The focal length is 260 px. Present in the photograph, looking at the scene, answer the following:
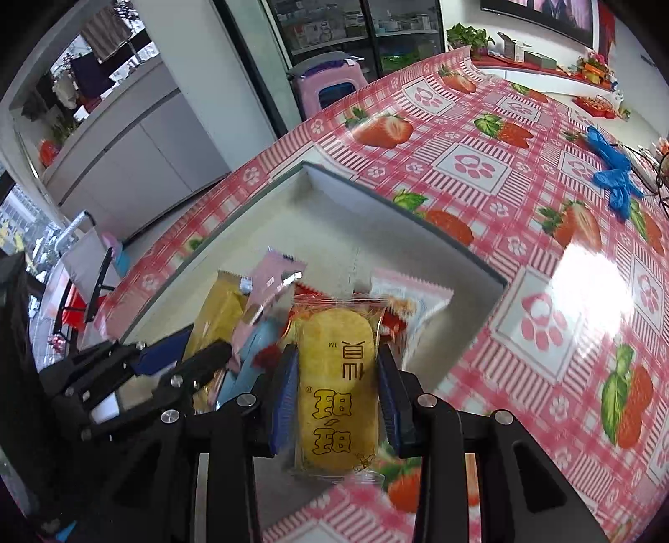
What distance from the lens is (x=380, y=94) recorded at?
26.7 cm

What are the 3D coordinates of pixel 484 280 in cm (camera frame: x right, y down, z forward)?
(9.3, -0.3, 14.4)

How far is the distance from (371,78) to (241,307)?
149.9 cm

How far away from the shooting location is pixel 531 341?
0.461 feet

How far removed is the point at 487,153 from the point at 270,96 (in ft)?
3.082

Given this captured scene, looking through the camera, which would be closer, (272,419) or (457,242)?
(272,419)

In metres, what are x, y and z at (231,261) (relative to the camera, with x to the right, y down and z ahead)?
(-0.101, -0.023, 0.231)

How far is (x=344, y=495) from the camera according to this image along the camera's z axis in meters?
0.125

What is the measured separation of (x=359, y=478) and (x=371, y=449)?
0.065 meters

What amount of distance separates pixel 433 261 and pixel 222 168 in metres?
1.307

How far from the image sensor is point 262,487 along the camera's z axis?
13.4 cm

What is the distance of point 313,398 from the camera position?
0.333ft

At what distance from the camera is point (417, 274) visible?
0.591 feet

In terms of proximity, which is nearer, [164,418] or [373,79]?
[164,418]

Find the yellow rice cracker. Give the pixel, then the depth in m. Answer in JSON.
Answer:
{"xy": [337, 376], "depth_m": 0.105}

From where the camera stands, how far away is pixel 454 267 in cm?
16.1

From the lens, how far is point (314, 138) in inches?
9.79

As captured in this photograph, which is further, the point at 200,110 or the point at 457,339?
the point at 200,110
